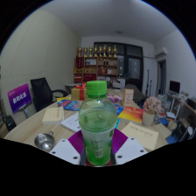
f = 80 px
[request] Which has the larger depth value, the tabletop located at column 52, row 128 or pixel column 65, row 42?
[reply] Pixel column 65, row 42 is farther.
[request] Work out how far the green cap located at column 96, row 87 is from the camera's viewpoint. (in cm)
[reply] Depth: 8.6 centimeters.
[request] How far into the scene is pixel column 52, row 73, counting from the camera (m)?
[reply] Somewhere near 1.727 meters.
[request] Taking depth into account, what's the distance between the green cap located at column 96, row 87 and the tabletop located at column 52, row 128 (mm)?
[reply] 356 millimeters or so.
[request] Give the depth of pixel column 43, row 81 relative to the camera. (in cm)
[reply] Pixel column 43, row 81 sits about 125.8 centimeters away.
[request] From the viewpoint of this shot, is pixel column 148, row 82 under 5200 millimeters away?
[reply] Yes.
